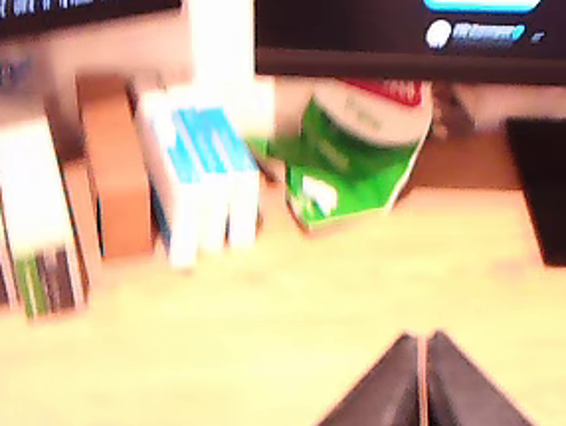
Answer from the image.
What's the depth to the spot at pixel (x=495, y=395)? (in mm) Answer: 108 millimeters
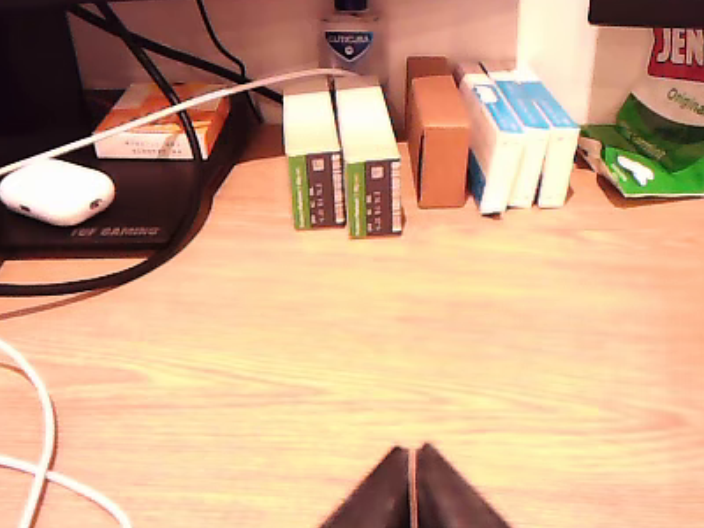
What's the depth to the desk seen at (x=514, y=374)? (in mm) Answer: 355 millimeters
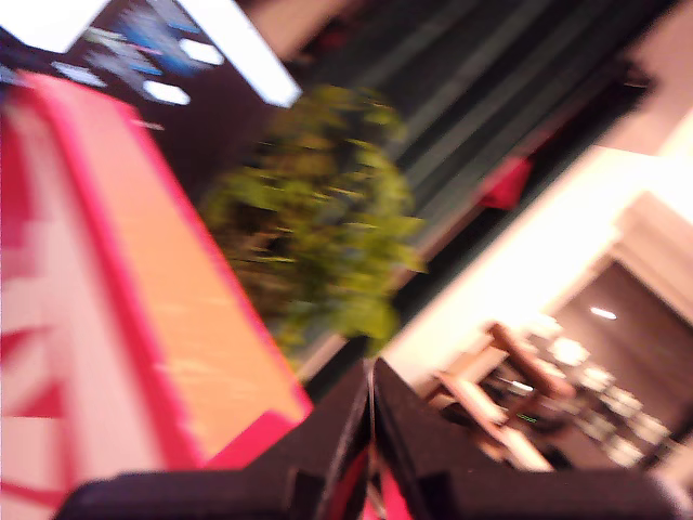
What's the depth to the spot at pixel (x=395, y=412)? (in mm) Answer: 99 millimeters
